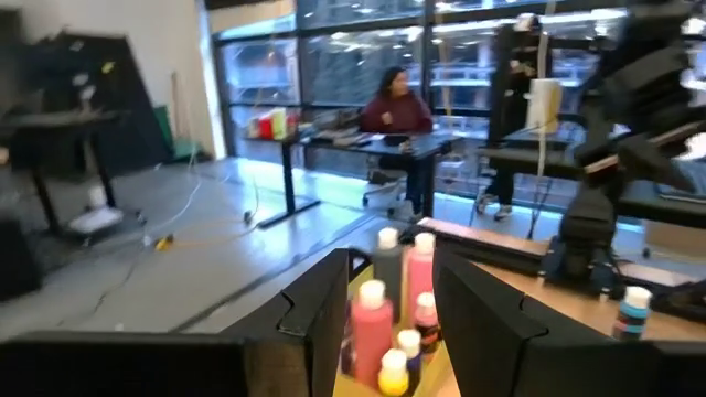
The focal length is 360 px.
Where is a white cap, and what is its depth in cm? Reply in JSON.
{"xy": [371, 292], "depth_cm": 41.7}
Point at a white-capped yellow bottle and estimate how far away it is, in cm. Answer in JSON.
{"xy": [393, 378], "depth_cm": 39.3}
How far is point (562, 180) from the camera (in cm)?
107.4
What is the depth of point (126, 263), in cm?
251.3
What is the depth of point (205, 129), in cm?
508.4
